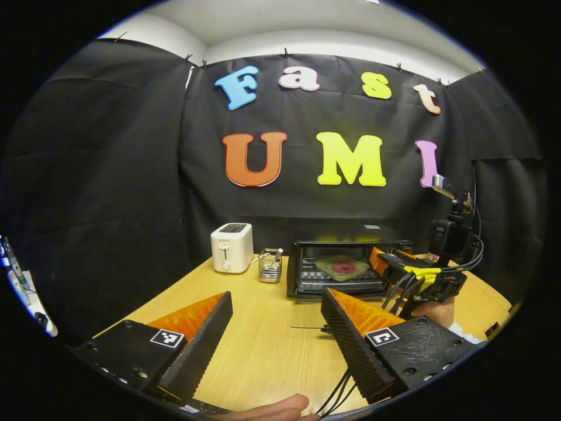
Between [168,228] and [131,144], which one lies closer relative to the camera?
[131,144]

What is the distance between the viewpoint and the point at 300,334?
31.7 centimetres

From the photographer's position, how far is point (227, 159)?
0.859m

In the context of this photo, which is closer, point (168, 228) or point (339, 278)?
point (339, 278)

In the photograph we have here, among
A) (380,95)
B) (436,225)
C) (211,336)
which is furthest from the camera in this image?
(380,95)

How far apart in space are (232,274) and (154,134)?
792mm

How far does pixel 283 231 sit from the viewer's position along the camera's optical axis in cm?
87.4

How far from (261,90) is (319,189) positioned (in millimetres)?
695

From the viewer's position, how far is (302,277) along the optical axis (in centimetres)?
49.4

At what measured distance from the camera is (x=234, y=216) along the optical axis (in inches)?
34.69

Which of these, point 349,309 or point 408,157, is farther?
point 408,157

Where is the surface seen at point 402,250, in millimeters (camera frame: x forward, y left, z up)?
(392, -311, -114)

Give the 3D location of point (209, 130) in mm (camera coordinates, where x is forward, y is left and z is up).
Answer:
(845, 370, 481)

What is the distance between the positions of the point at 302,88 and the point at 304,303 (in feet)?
3.604

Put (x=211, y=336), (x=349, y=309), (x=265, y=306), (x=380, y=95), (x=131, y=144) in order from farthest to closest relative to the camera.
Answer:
(x=380, y=95) > (x=131, y=144) > (x=265, y=306) > (x=349, y=309) > (x=211, y=336)

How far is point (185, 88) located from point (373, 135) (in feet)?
3.636

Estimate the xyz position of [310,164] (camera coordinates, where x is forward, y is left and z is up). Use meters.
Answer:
(0.850, -0.140, 0.246)

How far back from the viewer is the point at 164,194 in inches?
29.83

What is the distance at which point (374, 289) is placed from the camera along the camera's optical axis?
426mm

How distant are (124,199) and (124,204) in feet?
0.089

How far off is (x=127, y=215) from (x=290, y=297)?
71.3 centimetres

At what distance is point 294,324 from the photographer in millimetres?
352

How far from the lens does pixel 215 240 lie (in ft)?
1.890
